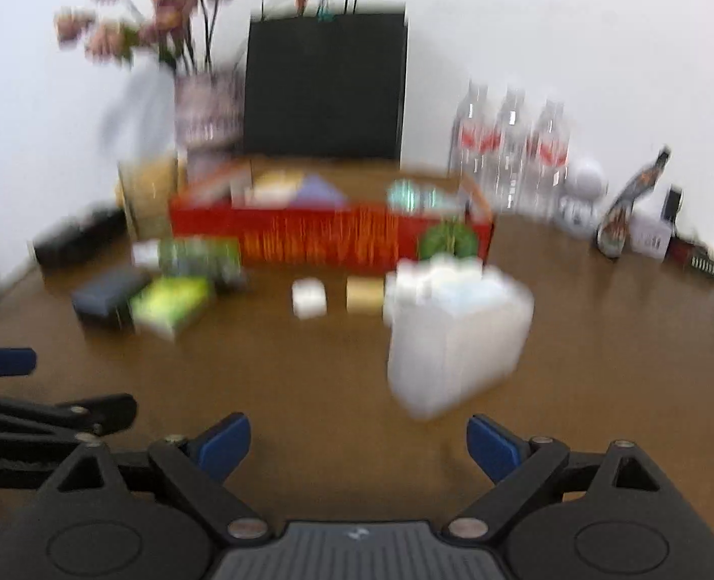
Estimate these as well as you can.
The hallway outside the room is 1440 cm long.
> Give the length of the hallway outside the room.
1440 cm
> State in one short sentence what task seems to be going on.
The gripper seems to be getting ready to pick up something from the table.
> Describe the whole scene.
A brown table holds a red-sided box, a whitish bag-like item, small pale blocks and assorted packages. Clear bottles with red and white labels, a vase of pink flowers and a dark panel stand toward the back, against a white wall. Black gripper parts with blue tips are in the foreground.
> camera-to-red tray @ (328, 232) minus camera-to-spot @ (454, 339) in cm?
15.9 cm.
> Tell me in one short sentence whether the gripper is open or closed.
The gripper is open.
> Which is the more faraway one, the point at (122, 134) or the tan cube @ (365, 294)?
The point at (122, 134).
